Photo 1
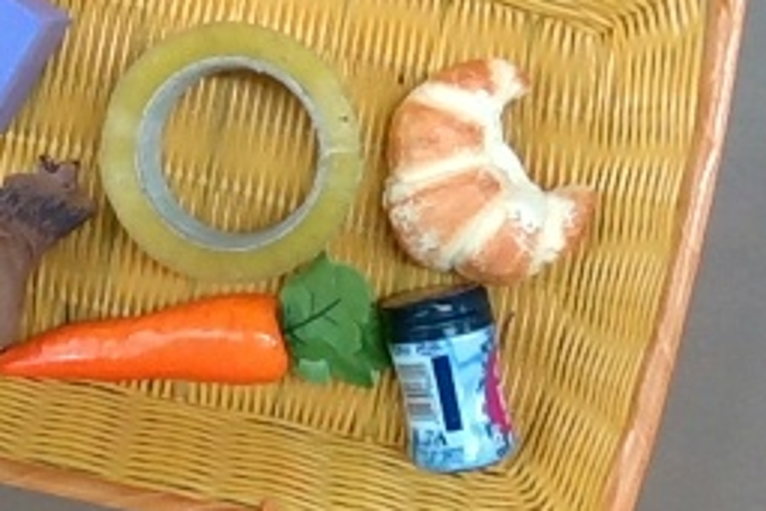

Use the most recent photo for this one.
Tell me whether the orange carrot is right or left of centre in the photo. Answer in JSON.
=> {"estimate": "left"}
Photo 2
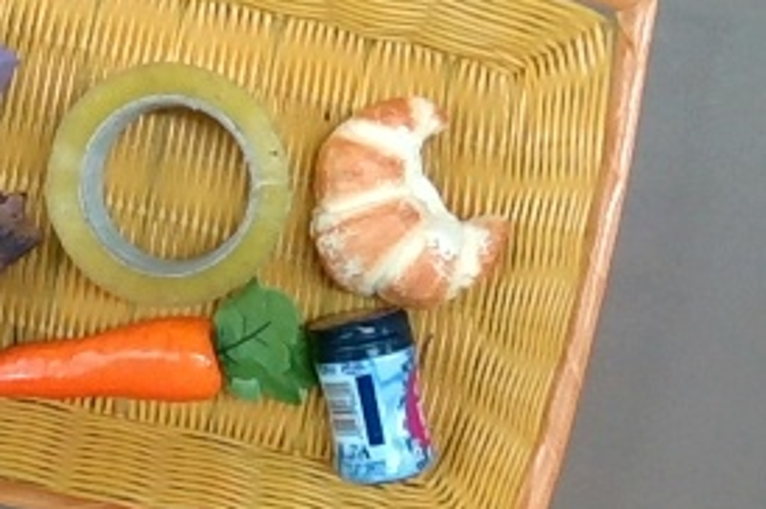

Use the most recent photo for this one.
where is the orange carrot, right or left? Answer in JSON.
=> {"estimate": "left"}
